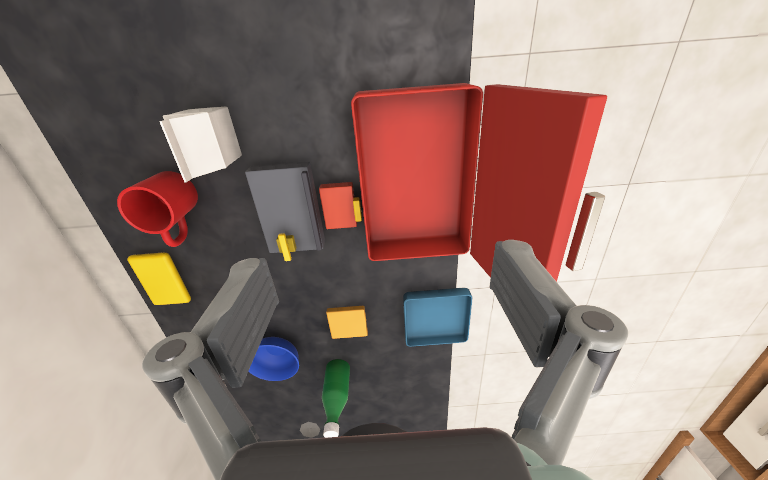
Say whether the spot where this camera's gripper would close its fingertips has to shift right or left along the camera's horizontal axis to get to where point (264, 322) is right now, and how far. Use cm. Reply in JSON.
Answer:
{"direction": "left", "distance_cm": 4.7}

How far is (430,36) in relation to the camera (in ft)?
1.28

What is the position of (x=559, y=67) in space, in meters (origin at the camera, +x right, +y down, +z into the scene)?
(0.601, -0.591, 1.052)

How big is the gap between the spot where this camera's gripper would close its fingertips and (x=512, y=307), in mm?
54

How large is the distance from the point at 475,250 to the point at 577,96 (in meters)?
0.26

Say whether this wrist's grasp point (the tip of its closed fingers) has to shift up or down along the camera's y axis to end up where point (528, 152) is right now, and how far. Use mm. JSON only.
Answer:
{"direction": "up", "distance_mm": 101}

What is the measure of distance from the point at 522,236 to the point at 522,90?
14.9 cm

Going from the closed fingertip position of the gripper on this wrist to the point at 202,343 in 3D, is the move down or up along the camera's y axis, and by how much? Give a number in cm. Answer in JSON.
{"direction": "down", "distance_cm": 1.7}

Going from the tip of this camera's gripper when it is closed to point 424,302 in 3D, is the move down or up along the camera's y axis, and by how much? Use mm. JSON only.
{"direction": "down", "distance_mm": 110}

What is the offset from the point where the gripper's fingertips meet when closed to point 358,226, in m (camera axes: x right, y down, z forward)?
(-0.042, -0.037, 0.386)

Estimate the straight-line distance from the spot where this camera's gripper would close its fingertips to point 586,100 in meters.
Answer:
0.22

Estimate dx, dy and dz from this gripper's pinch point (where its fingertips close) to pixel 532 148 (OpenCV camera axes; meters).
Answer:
(0.146, -0.103, 0.164)

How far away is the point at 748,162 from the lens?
4.100 ft

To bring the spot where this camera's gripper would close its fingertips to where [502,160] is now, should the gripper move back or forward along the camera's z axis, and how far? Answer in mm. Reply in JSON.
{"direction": "forward", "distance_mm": 218}

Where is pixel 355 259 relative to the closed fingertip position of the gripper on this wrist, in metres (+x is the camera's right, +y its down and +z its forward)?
(-0.051, 0.021, 0.420)

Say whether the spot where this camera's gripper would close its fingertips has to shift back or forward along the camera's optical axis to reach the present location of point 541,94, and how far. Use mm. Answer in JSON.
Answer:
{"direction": "forward", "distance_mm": 140}

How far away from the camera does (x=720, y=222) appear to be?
4.558 feet

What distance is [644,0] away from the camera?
3.169 ft

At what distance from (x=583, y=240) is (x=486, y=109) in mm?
188

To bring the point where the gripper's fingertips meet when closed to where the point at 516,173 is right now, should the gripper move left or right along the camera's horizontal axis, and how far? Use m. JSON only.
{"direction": "right", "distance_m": 0.144}
